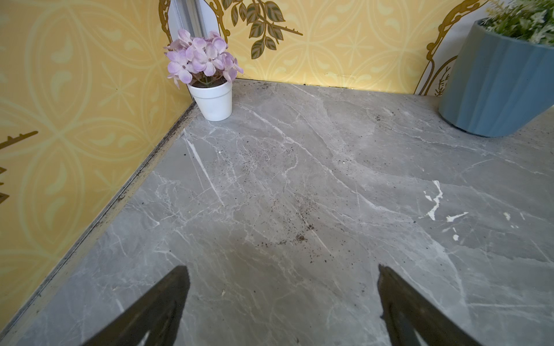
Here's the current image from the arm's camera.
Operator: Relative to the gripper's current aim, how far over and up or down is the blue pot located at (499,90) (millimeters)?
Robot: 285 to the right and 58 up
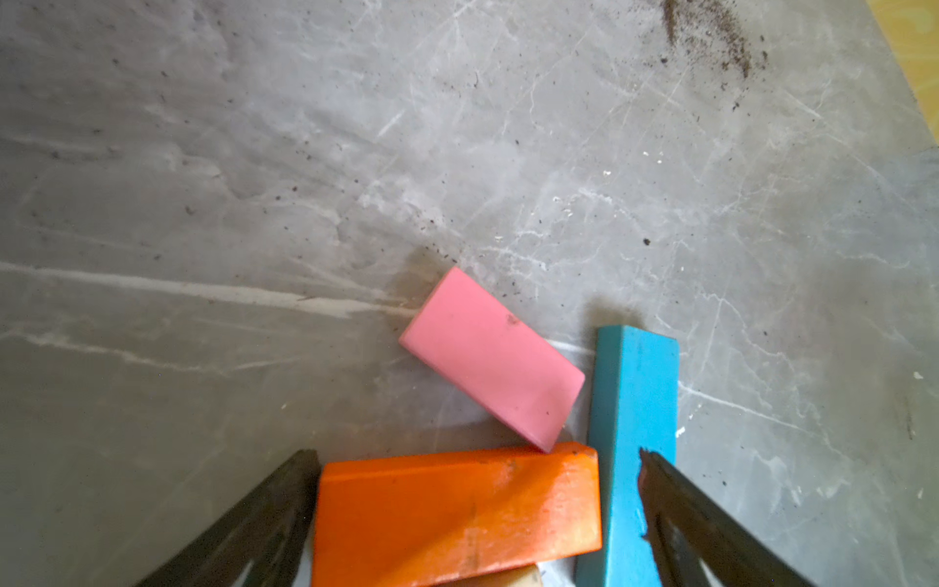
Operator: Relative to the gripper's current aim, how far over and up or down is the darker orange block located at (432,518) (millimeters)?
Robot: 11 to the left and 6 down
